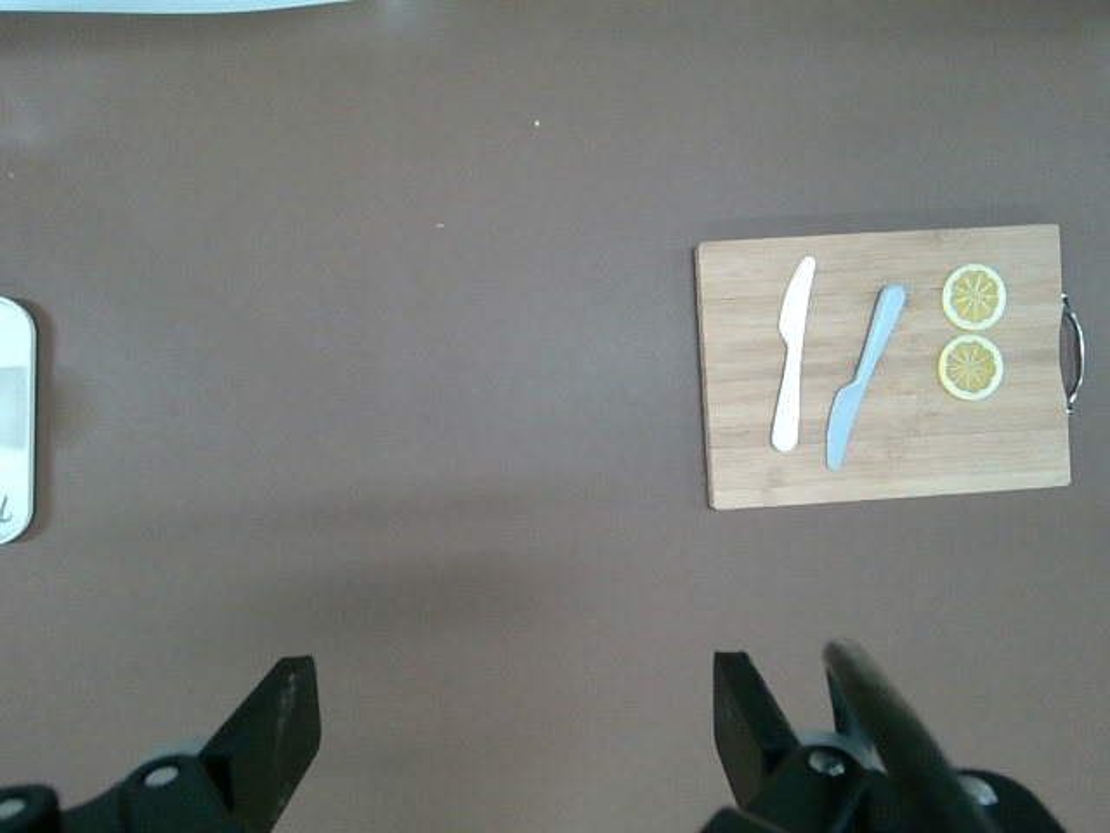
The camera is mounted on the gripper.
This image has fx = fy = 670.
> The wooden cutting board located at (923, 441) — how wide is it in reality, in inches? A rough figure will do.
13 in wide.
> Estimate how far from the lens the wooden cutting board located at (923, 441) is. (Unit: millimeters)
Maybe 598 mm.
